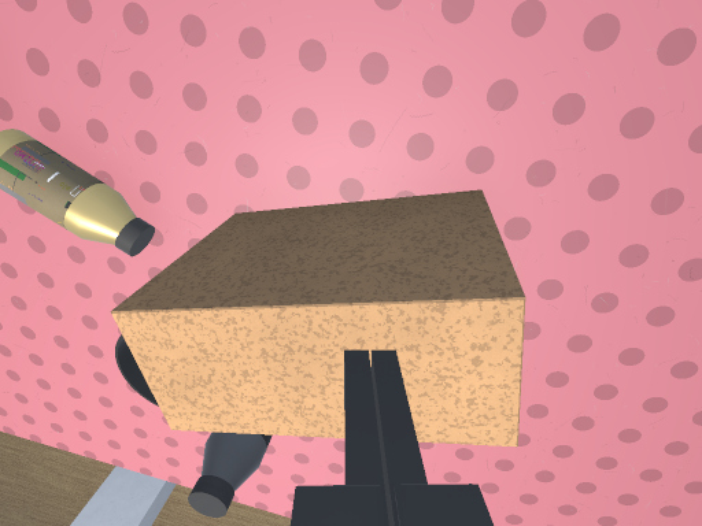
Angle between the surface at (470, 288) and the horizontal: 90 deg
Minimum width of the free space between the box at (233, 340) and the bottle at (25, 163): 67 mm
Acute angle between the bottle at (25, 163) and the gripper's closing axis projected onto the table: 32 deg
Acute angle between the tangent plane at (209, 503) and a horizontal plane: 1 deg
